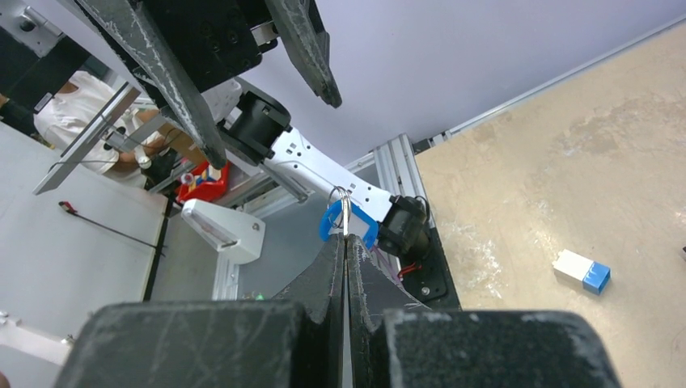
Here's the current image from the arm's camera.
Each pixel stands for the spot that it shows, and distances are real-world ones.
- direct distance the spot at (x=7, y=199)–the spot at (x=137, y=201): 0.84 m
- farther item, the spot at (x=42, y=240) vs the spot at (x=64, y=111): the spot at (x=42, y=240)
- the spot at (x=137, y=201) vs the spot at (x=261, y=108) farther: the spot at (x=137, y=201)
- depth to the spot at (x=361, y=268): 0.10 m
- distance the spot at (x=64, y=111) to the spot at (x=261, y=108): 1.32 m
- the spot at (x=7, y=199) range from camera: 2.09 m
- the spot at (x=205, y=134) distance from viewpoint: 0.13 m
